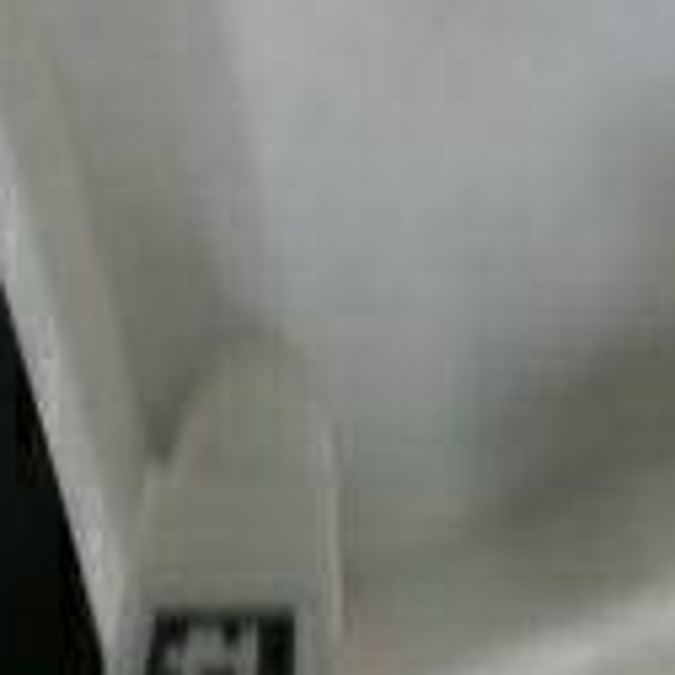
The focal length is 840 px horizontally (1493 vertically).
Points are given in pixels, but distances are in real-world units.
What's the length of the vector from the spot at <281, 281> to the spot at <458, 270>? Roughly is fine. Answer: 3 cm
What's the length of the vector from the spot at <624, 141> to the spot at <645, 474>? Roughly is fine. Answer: 4 cm
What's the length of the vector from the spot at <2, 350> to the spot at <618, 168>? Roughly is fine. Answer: 12 cm
